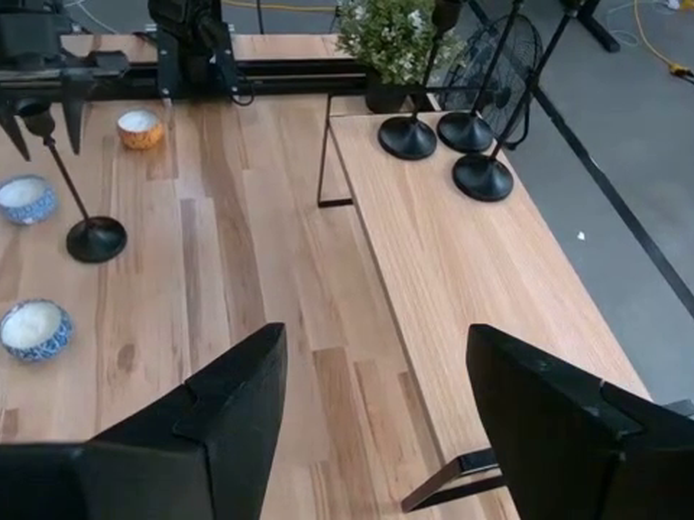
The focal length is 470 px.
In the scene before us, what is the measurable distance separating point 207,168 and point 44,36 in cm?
29.1

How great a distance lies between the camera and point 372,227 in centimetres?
46.3

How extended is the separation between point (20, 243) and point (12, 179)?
8.2 centimetres

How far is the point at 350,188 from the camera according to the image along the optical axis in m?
0.49

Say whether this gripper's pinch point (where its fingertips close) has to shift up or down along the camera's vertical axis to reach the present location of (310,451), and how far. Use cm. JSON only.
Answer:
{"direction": "down", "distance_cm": 17.5}

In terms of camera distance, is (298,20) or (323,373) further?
(298,20)

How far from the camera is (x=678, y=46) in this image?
3014 mm

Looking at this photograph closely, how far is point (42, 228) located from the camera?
1.890 feet

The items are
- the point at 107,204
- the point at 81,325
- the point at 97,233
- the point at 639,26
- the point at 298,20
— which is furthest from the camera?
the point at 639,26

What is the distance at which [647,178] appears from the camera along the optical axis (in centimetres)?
220.8

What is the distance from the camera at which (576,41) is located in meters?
2.89

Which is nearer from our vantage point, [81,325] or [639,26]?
[81,325]

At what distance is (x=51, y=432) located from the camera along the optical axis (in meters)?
0.45

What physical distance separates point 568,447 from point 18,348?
1.734 ft

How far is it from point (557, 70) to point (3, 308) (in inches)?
114.61

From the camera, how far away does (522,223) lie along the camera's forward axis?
498 millimetres

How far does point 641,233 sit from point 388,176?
74.84 inches

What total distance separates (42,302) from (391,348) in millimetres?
382

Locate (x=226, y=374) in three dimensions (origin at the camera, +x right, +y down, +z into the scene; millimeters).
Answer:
(-20, 19, 76)

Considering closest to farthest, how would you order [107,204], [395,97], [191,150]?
1. [107,204]
2. [191,150]
3. [395,97]

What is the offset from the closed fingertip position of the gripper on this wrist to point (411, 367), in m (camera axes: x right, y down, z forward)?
(0.044, 0.070, 0.278)

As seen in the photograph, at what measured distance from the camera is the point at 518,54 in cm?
188.3

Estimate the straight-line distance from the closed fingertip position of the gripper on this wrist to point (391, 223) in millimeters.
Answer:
367

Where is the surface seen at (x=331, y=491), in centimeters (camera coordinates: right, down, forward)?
(-1.5, 22.6, 45.5)

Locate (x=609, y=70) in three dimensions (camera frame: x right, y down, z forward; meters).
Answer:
(1.541, -1.118, 2.747)

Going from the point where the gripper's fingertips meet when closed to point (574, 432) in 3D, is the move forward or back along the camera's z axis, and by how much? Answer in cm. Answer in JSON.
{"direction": "back", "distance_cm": 4.2}

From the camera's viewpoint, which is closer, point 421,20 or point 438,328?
point 438,328
